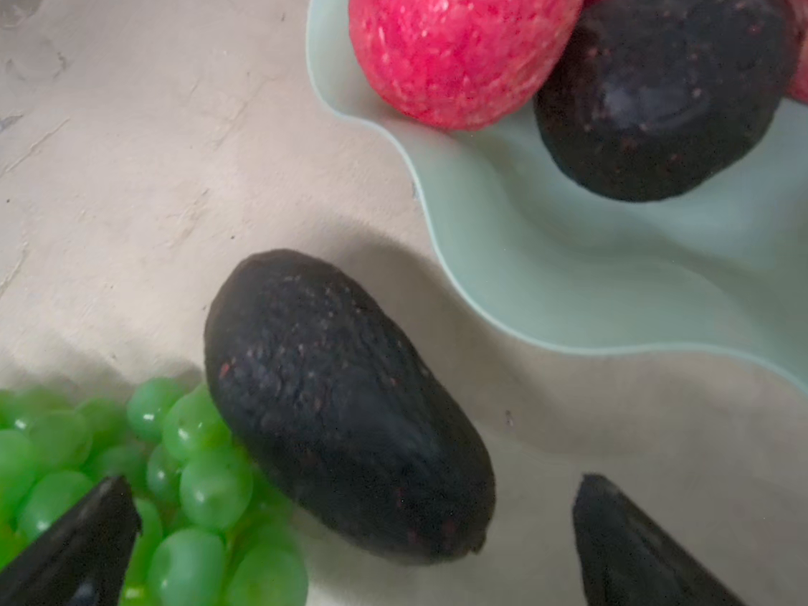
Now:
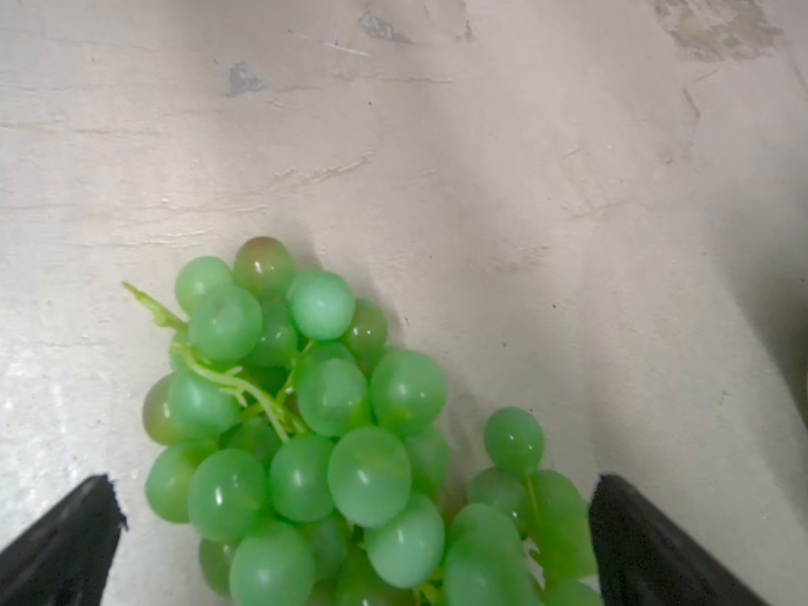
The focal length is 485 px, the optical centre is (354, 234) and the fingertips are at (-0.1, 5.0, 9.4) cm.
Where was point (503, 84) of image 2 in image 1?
[112, 80]
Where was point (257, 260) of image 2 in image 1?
out of view
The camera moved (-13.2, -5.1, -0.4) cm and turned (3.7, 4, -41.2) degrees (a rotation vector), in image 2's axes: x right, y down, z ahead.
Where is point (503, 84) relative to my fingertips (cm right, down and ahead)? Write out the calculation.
In image 1: (112, 80)
Lens distortion: small
Without the rotation = (112, 80) rotated by (-3.7, -4, 41.2) degrees = (232, -24)
Shift in x = 232 − 503 = -271 px
Pixels from centre = 232 − 354 = -122 px
Depth = (focal length × move right − pixels from centre × move ahead) / shift = (485 × (-13.2) − (-122) × (-0.4)) / (-271) = (-6402 − 48.8) / (-271) = -6450.8 / (-271) = 23.8 cm
Right of the camera ≈ 7.3 cm
Down from the camera ≈ -6.9 cm
From the fingertips = (right, down, depth) − fingertips = (7.3, -6.9, 23.8) − (-0.1, 5.0, 9.4) = (7.4, -11.9, 14.4) cm
Would closing now pinch that exact spot? no
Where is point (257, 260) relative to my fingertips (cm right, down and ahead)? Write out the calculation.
In image 1: out of view, so can't triangulate
Estimated depth ≈ 14.5 cm
Right of the camera = (x − centre x) × depth / focal length = (257 − 354) × 14.5 / 485 = -2.9 cm
Down from the camera = (y − centre y) × depth / focal length = (260 − 234) × 14.5 / 485 = 0.8 cm
From the fingertips = (right, down, depth) − fingertips = (-2.9, 0.8, 14.5) − (-0.1, 5.0, 9.4) = (-2.8, -4.2, 5.1) cm
Would closing now pinch that exact spot? no
